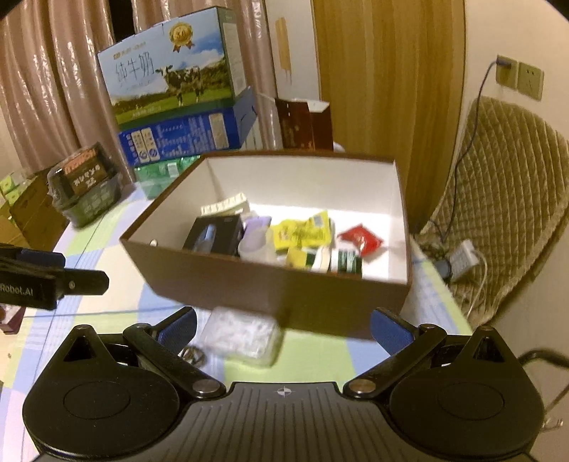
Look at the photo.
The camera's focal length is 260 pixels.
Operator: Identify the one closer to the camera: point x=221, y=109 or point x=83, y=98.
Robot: point x=221, y=109
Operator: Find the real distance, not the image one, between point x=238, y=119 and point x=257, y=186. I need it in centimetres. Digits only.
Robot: 14.4
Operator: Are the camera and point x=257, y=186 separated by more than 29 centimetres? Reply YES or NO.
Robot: YES.
